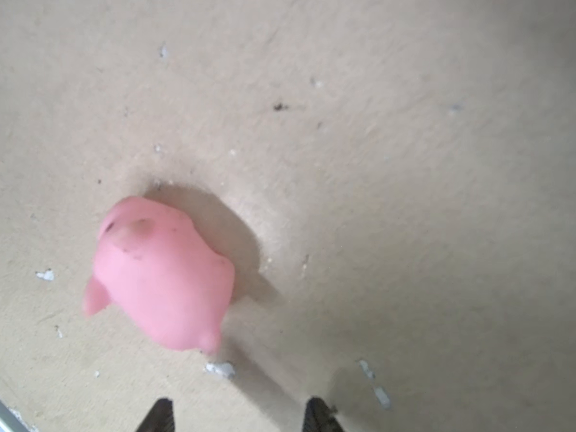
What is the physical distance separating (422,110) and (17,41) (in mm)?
130

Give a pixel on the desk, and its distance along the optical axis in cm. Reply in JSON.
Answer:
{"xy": [433, 151], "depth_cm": 8.6}

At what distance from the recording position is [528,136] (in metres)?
0.08

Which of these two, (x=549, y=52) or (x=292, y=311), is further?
(x=292, y=311)

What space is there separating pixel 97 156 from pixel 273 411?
10.1cm

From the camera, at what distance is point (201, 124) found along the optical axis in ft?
0.31

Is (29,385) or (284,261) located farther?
(29,385)

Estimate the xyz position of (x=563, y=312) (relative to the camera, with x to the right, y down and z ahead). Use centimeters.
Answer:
(6.4, 2.2, 8.7)

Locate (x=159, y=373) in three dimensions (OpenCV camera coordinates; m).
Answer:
(-0.050, 0.056, 0.116)

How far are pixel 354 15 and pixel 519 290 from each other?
0.243 feet

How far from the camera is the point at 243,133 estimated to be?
0.09 metres

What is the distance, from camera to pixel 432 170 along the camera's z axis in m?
0.09

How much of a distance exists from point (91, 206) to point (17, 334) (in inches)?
3.03

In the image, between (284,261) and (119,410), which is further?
(119,410)

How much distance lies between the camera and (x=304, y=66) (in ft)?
0.29

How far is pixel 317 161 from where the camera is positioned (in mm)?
91

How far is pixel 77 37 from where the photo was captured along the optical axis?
0.10 meters

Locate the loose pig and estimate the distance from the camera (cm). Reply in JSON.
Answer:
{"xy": [159, 276], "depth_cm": 8.1}

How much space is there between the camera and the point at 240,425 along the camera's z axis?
0.11 m
